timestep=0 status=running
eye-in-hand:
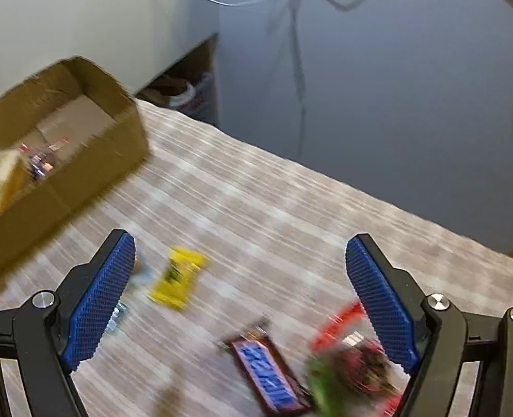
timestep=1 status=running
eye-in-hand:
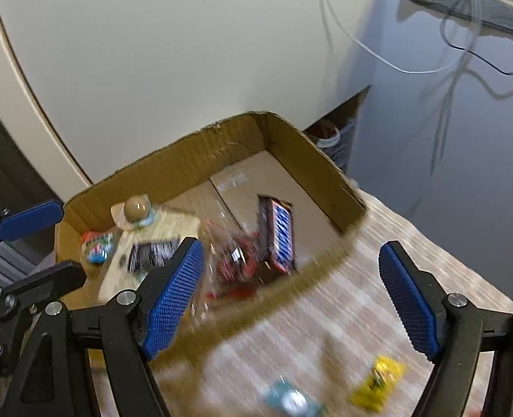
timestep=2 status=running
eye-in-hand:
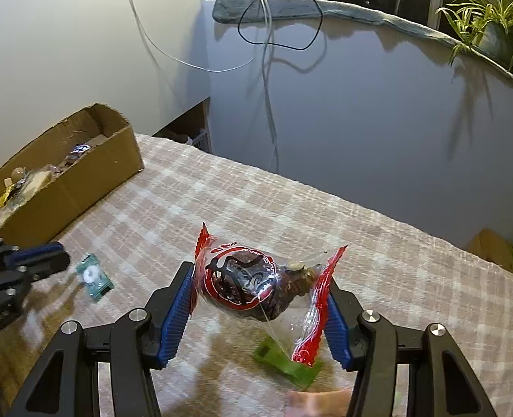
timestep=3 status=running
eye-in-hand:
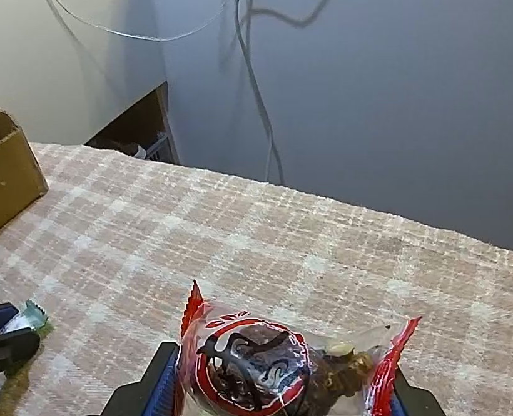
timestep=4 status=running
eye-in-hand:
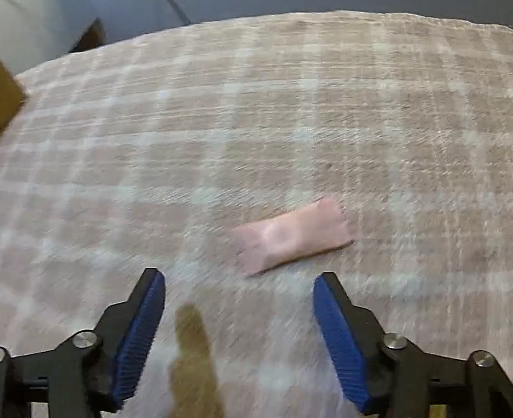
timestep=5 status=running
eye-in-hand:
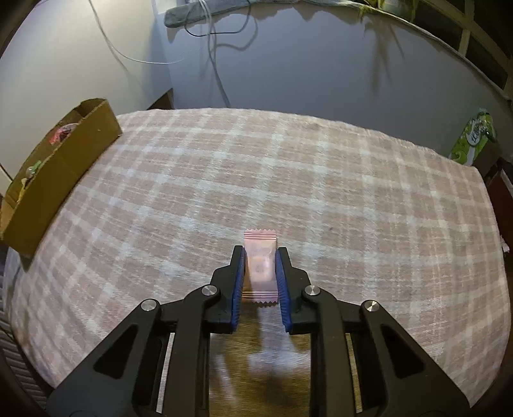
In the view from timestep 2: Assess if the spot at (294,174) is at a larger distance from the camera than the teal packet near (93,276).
Yes.

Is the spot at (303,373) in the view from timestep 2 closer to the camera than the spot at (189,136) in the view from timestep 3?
Yes.

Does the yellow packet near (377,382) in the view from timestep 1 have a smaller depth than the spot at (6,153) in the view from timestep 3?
Yes.

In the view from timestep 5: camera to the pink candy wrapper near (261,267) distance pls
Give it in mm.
About 122 mm.

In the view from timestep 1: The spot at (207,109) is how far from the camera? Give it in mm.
About 343 mm.

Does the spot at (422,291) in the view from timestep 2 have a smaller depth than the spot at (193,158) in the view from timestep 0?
Yes.

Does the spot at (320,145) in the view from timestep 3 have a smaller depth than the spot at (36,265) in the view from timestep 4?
No.

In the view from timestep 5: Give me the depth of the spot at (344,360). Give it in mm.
About 41 mm.

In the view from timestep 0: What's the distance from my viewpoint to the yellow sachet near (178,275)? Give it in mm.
About 224 mm.

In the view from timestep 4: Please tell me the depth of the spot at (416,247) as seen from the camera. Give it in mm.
About 126 mm.

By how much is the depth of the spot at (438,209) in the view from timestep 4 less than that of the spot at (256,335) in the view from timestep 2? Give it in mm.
28 mm.

